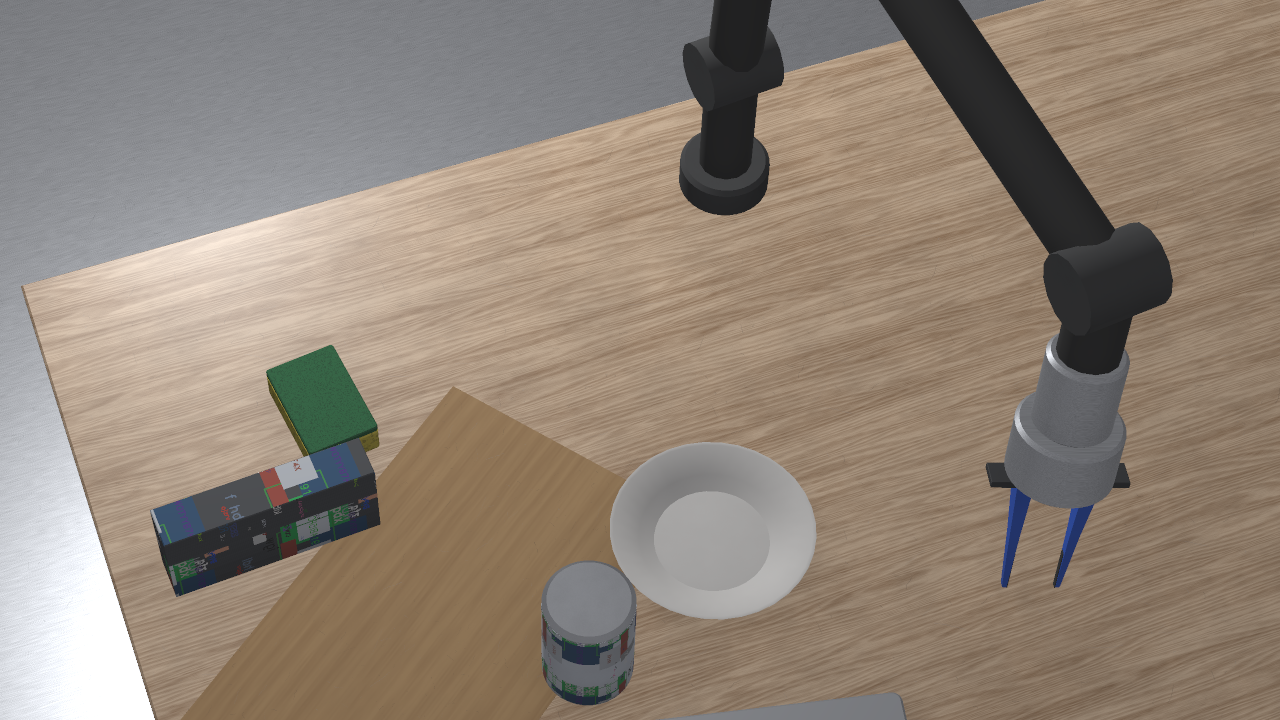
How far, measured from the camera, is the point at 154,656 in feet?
6.74

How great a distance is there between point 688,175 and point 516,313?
0.21m

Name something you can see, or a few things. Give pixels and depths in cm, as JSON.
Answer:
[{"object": "plate", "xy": [713, 530], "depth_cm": 213.0}, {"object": "sponge", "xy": [321, 402], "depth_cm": 216.0}]

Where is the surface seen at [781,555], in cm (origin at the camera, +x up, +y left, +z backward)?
(-16.2, -11.7, -211.2)

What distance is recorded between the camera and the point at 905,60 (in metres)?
2.44

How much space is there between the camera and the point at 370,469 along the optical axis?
206.4 cm

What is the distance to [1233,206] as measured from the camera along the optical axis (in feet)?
7.71

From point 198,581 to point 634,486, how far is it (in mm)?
368

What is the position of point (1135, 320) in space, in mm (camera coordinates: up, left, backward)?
(35, -442, -2273)

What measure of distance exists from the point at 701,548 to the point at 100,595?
1.25 metres

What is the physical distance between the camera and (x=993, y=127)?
1.82m

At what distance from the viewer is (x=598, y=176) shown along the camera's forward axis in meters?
2.35

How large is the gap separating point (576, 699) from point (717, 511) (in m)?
0.22

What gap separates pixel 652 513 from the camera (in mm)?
2135

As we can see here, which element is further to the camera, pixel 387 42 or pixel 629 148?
pixel 387 42

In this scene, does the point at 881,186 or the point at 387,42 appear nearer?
the point at 881,186

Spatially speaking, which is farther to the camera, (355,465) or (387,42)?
(387,42)

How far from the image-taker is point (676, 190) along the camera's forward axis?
7.691ft
